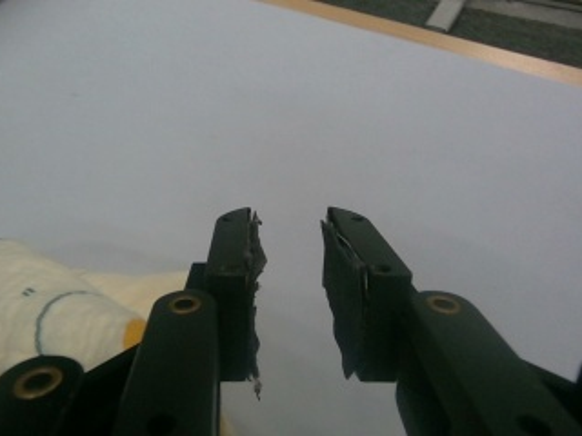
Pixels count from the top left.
> Is the camera closer to the surface at (282, 26) than to the surface at (191, 244)? Yes or no?
no
> Is the camera closer to the surface at (499, 93) than to the surface at (350, 238)? Yes or no?
no
> Is the camera closer to the surface at (550, 302) than to the surface at (475, 178)? Yes or no?
yes
> Less than 30 cm from the camera: is that where the surface at (457, 224) is? Yes or no?
yes
> Compute the norm of the vector from the surface at (499, 93) to the surface at (457, 224).
Close to 9.0 cm.
